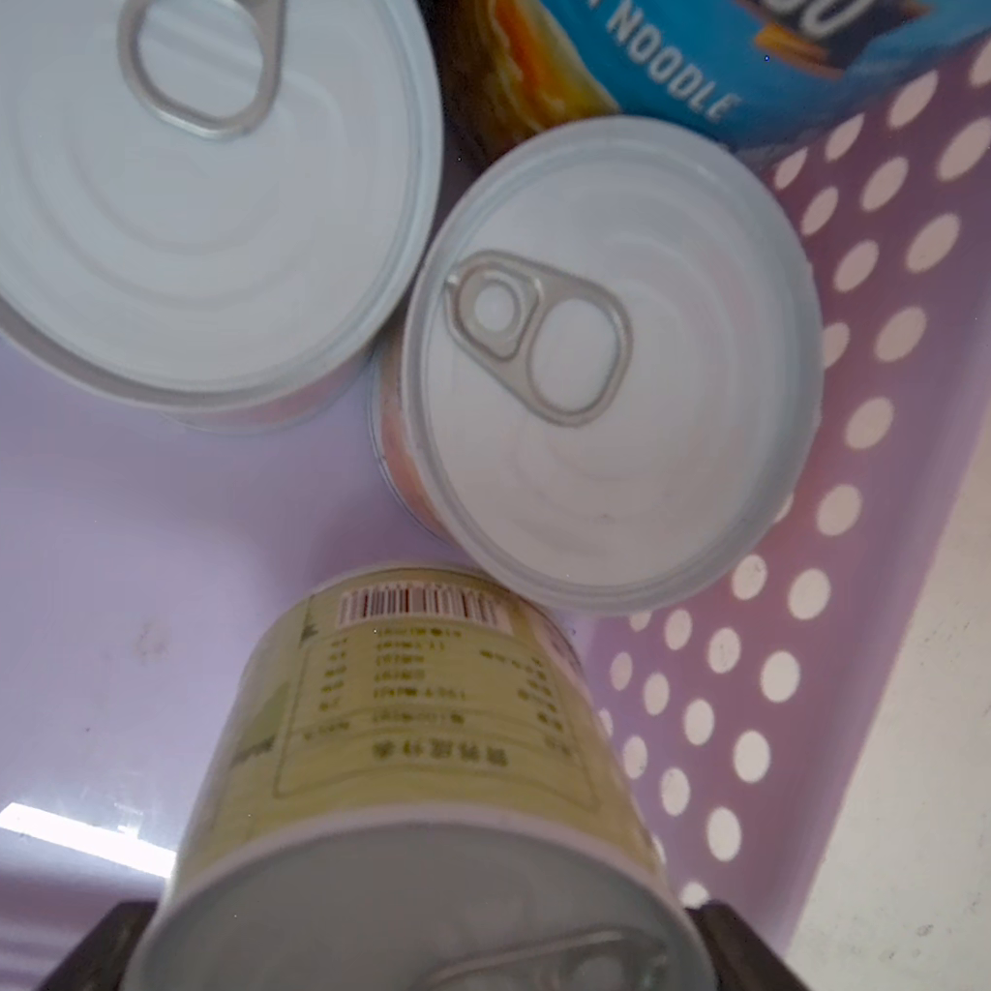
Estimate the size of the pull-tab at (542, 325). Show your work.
True span ≈ 3.2 cm
Edges: (468, 257), (616, 393)
Span in the image = √((616 − 468)² + (393 − 257)²) = 201 px
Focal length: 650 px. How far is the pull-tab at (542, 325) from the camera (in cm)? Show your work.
Depth = focal length × true span ÷ span in the image = 650 × 3.2 ÷ 201 = 10.3 cm
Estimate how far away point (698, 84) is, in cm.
9.8
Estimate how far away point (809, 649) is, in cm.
11.3
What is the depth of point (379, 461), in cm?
16.3
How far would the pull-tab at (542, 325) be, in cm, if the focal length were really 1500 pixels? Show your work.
Depth = focal length × true span ÷ span in the image = 1500 × 3.2 ÷ 201 = 23.9 cm
